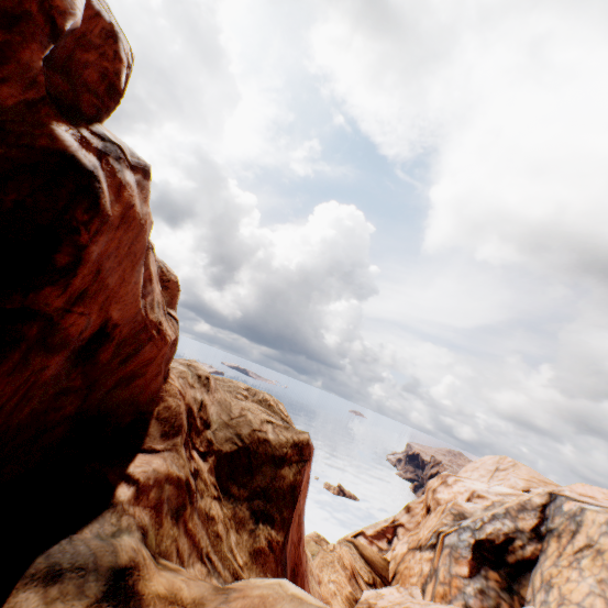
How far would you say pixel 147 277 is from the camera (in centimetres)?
919

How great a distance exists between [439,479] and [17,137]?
41353 mm

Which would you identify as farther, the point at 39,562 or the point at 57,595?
the point at 39,562

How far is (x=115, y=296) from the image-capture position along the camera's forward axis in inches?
273

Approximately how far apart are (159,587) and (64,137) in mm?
6869

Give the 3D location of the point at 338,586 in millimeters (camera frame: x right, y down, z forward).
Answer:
(2219, 18770, 24181)

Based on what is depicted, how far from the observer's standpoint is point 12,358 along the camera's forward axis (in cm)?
466

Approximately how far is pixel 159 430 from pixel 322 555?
24.6 m

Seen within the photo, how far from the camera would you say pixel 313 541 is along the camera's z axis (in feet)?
115

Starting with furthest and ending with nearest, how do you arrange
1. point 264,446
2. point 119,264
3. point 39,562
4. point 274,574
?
1. point 264,446
2. point 274,574
3. point 119,264
4. point 39,562

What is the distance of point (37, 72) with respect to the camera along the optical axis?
4.20 m

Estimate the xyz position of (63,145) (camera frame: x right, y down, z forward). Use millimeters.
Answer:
(-3304, -2174, 4647)

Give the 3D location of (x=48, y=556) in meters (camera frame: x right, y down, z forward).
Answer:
(-3.51, 3.47, 4.85)

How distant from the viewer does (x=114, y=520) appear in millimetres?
6067

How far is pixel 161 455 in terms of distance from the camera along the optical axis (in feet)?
26.9

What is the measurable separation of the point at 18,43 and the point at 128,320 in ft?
17.0

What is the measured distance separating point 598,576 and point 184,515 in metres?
19.7

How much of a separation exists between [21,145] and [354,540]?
3768cm

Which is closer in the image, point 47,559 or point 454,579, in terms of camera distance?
point 47,559

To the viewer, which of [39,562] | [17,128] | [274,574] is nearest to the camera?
[17,128]

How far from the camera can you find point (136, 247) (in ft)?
22.7

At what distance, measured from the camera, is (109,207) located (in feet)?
18.0
